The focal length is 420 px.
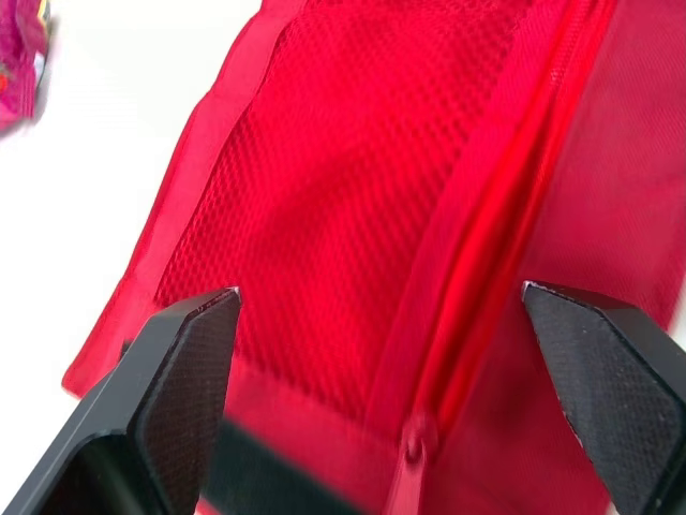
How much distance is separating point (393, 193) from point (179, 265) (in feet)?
0.25

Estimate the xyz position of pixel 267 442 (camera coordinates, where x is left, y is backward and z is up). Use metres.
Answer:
(0.019, -0.106, -0.046)

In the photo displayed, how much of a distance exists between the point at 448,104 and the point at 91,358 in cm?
15.2

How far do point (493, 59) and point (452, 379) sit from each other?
8.5 centimetres

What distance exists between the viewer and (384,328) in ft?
0.33

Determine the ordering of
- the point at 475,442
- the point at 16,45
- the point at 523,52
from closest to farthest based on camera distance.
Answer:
the point at 475,442 < the point at 523,52 < the point at 16,45

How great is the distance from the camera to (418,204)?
0.352 ft

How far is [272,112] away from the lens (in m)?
0.14

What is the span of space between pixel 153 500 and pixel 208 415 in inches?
0.75

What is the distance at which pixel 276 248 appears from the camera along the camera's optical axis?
12.5 cm

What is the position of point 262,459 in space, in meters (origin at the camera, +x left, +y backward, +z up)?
(0.021, -0.105, -0.050)

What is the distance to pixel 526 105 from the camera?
0.346 ft

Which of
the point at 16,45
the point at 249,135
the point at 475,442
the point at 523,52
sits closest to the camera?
the point at 475,442

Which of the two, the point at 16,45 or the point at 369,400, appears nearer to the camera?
the point at 369,400

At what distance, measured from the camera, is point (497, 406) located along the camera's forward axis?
89 mm

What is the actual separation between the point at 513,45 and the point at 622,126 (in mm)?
35

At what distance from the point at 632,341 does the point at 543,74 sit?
0.07 metres

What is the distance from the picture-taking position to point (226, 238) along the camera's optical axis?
0.440 feet

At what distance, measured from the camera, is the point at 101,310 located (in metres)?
0.17

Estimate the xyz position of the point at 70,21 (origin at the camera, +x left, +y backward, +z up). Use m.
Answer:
(0.194, -0.294, 0.169)

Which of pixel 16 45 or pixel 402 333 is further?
pixel 16 45

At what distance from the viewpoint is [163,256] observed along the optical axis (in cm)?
14.6
